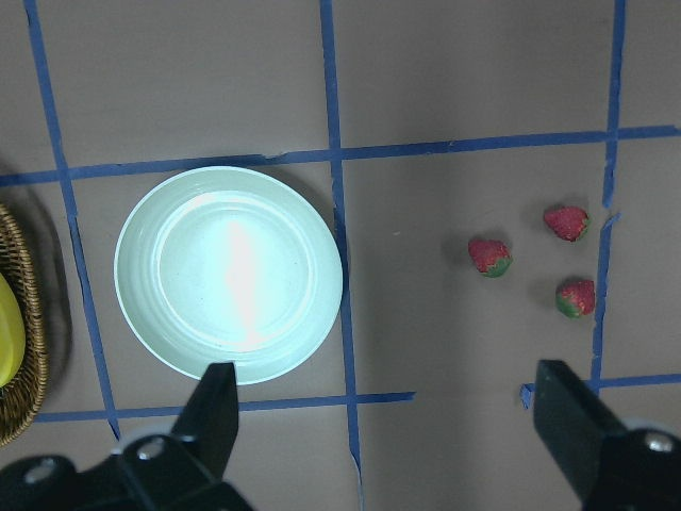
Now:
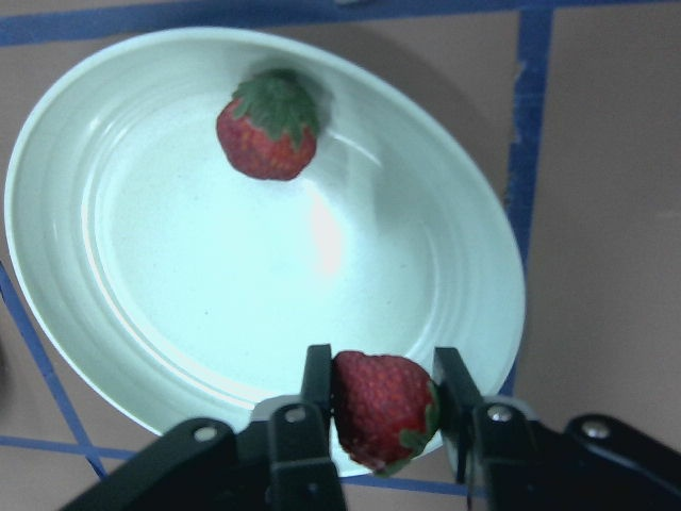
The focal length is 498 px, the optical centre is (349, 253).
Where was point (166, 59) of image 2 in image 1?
[203, 178]
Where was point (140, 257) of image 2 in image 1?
[174, 269]
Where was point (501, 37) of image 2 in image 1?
[328, 171]
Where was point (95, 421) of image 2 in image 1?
[121, 388]
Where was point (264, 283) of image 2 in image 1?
[235, 279]
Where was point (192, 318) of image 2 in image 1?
[196, 302]
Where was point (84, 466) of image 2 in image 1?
[104, 428]
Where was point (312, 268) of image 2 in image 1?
[258, 269]
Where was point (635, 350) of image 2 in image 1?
[404, 300]
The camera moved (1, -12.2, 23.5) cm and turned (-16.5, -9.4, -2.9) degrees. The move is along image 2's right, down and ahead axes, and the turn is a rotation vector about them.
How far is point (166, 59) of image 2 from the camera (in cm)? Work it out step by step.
Same point in image 1: (203, 178)
Lens distortion: small
Without the rotation = (203, 178) rotated by (16.5, 9.4, 2.9) degrees = (288, 20)
Shift in x = 288 - 166 = 122 px
Pixels from centre = 288 - 349 = -61 px
Depth = (focal length * move right - pixels from centre * move ahead) / shift = (498 * 1 - (-61) * 23.5) / 122 = (498 - (-1433.5)) / 122 = 1931.5 / 122 = 15.8 cm
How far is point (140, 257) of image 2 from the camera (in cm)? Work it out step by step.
Same point in image 1: (174, 269)
Lens distortion: small
Without the rotation = (174, 269) rotated by (16.5, 9.4, 2.9) degrees = (261, 118)
Shift in y = 118 - 257 = -139 px
Pixels from centre = 118 - 253 = -135 px
Depth = (focal length * move down - pixels from centre * move ahead) / shift = (498 * (-12.2) - (-135) * 23.5) / (-139) = (-6075.6 - (-3172.5)) / (-139) = -2903.1 / (-139) = 20.9 cm
